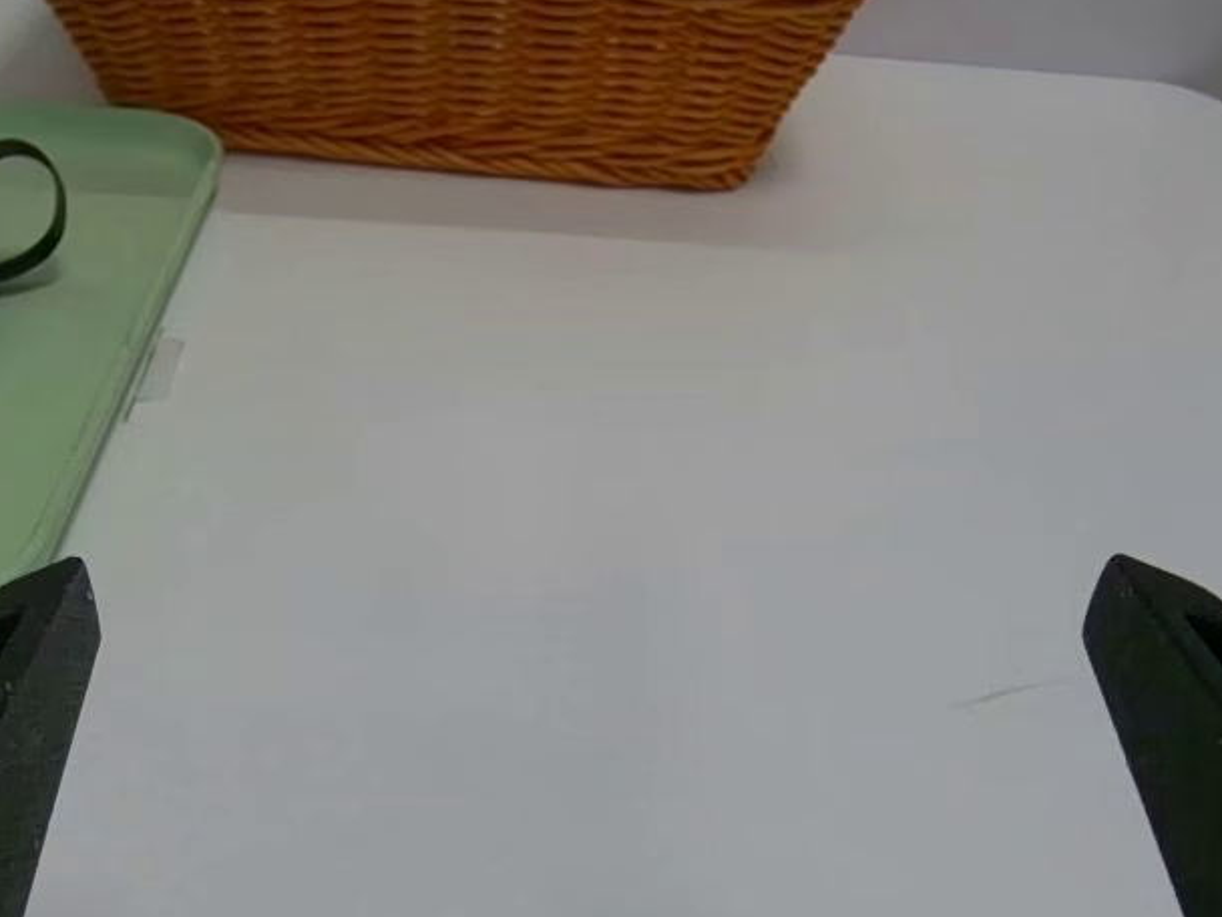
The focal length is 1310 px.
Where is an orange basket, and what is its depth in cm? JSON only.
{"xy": [557, 51], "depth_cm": 41.2}
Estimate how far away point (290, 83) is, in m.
0.433
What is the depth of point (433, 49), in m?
0.415
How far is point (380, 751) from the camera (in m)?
0.254
